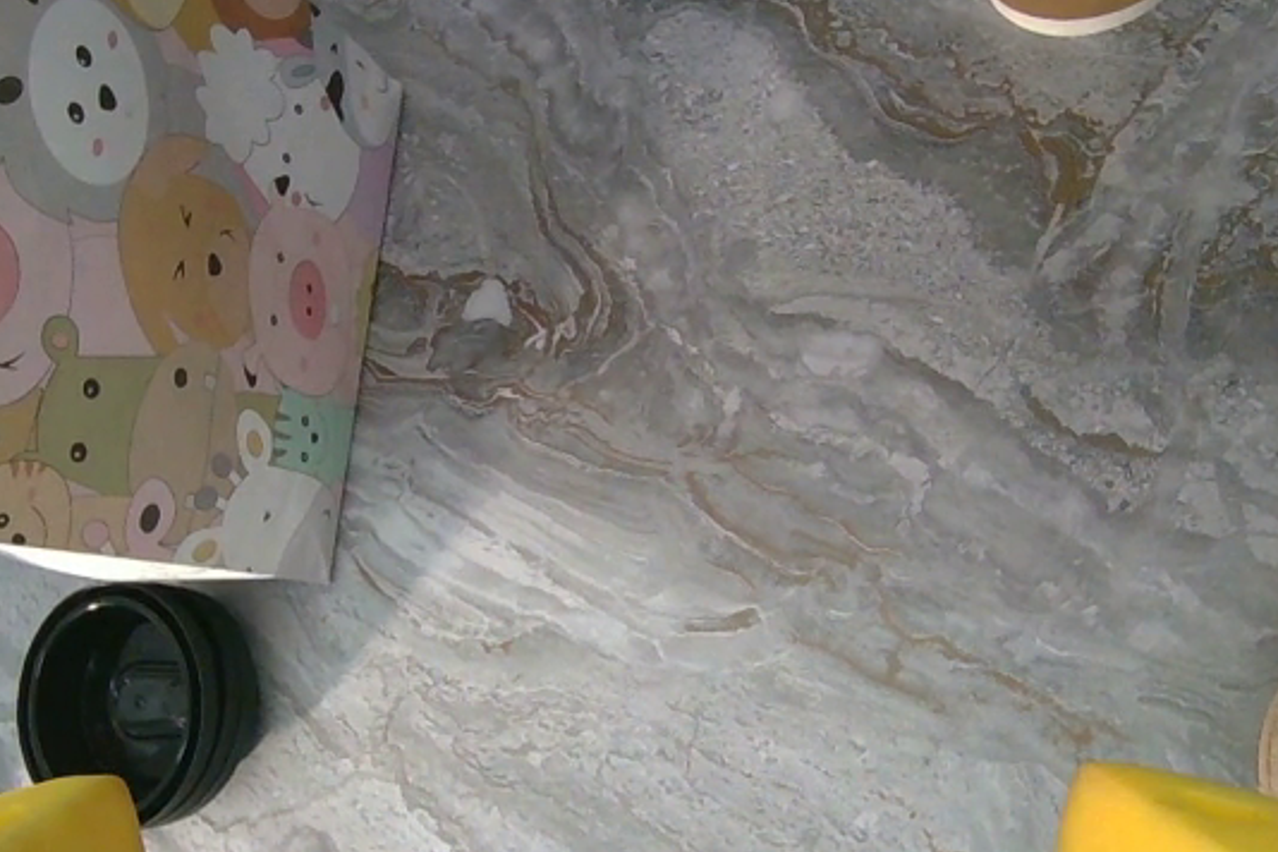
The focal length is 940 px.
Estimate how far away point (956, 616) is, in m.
0.268
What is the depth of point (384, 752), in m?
0.336
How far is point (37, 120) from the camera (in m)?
0.240
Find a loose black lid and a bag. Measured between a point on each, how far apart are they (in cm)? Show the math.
Loose black lid: pixel (137, 697), depth ≈ 36.0 cm
Bag: pixel (87, 223), depth ≈ 25.4 cm
Difference across the image ≈ 16.1 cm
Depth difference = 36.0 - 25.4 = 10.6 cm
Total distance = √(difference across the image² + depth difference²) = √(16.1² + 10.6²) = 19.3 cm
